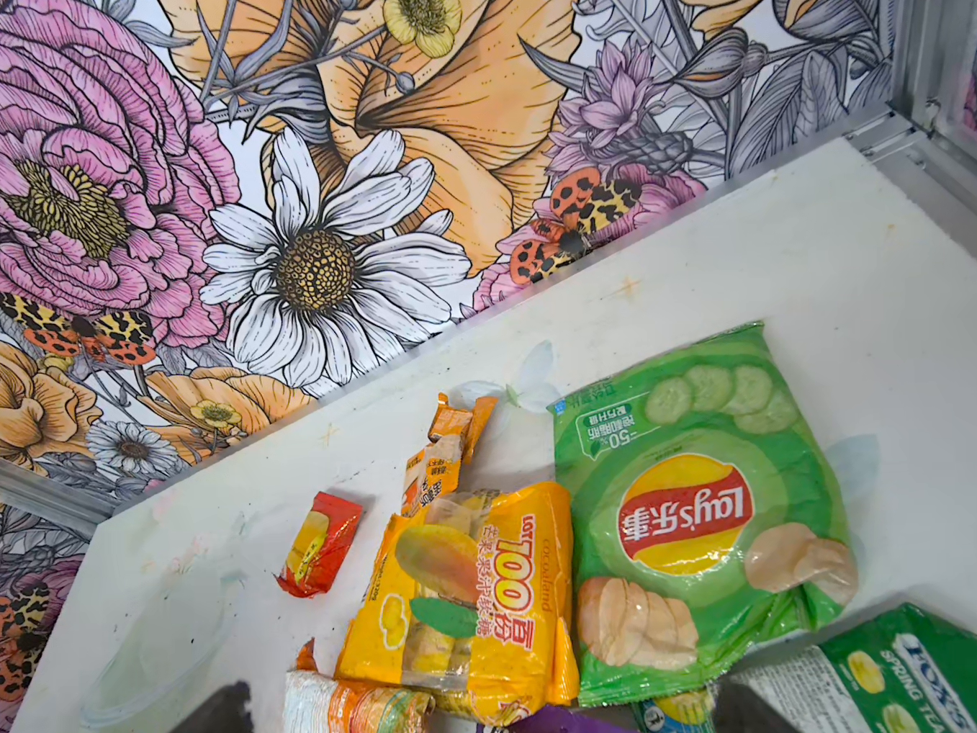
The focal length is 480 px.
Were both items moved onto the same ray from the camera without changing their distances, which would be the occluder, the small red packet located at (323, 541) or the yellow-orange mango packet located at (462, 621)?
the yellow-orange mango packet
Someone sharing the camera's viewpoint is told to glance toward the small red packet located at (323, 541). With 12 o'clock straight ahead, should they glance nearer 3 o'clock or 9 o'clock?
9 o'clock
